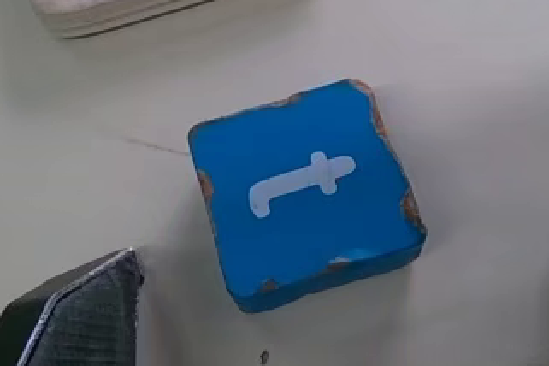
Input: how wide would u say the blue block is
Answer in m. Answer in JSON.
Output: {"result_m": 0.031}
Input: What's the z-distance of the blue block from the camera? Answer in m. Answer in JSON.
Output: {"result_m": 0.107}
